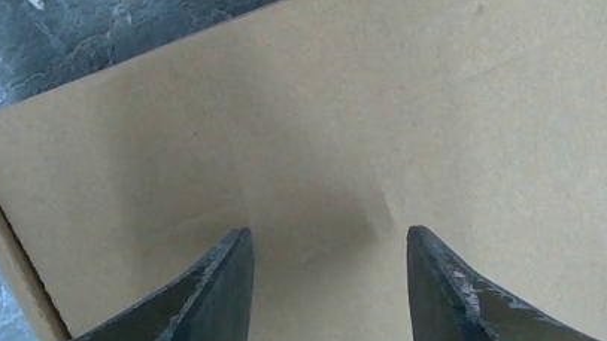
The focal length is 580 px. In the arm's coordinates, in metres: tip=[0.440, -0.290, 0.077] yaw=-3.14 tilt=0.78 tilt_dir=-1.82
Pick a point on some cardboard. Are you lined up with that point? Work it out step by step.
Cardboard: at (558, 87)
Where the gripper would land if it went straight down: (316, 233)
Offset right in the picture ≈ 0.070 m
Offset up in the picture ≈ 0.038 m
Picture right, in the arm's axes = (cos(yaw), sin(yaw)) = (cos(-3.14), sin(-3.14)) = (-1.000, -0.002)
Picture up, in the arm's axes = (-sin(yaw), cos(yaw)) = (0.002, -1.000)
Move = offset right · picture right + offset up · picture up = 0.070 · (-1.000, -0.002) + 0.038 · (0.002, -1.000) = (-0.070, -0.038) m
Target = tip + move = (0.440, -0.290) + (-0.070, -0.038) = (0.370, -0.328) m
Length of the move = √((-0.070)² + (-0.038)²) = 0.080 m
Lined up (within 0.02 m)? 0.080 ≥ 0.02, so no
